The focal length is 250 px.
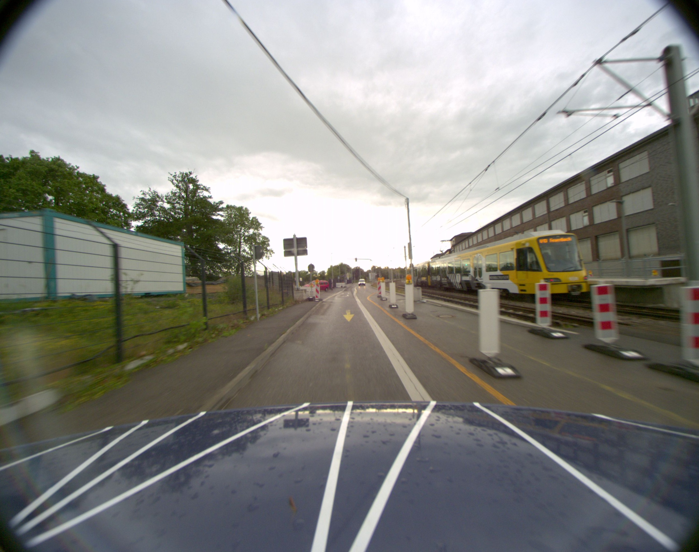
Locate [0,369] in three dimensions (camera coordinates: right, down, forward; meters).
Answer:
(-5.18, 1.34, 3.62)

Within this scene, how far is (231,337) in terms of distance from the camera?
7.16m

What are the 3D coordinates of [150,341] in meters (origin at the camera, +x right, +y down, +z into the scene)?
(-3.92, 1.23, 4.82)

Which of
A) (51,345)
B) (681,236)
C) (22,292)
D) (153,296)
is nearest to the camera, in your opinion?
(51,345)

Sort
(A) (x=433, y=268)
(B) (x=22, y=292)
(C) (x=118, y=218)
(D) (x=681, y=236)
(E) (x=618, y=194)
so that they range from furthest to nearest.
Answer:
1. (C) (x=118, y=218)
2. (E) (x=618, y=194)
3. (A) (x=433, y=268)
4. (B) (x=22, y=292)
5. (D) (x=681, y=236)

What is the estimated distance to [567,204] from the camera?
40.6 m

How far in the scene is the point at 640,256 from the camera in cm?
3073

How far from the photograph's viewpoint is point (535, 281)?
1253cm

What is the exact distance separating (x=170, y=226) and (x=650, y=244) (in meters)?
76.6

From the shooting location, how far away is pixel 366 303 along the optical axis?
16419 mm

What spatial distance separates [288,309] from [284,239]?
7.61m

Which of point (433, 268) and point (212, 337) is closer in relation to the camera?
point (212, 337)

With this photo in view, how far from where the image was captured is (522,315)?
10.4 meters

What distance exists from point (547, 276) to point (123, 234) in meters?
19.1

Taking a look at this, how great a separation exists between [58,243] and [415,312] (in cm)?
1310

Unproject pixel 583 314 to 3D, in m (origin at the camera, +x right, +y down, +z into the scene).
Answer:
(9.13, 1.40, 9.62)

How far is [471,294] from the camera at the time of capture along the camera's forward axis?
2070cm

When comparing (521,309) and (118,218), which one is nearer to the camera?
(521,309)

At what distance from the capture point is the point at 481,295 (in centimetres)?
1903

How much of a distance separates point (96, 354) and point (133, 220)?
2310 inches

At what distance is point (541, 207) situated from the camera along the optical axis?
46814 millimetres

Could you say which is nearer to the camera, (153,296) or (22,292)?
(22,292)

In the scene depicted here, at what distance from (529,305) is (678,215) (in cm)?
726
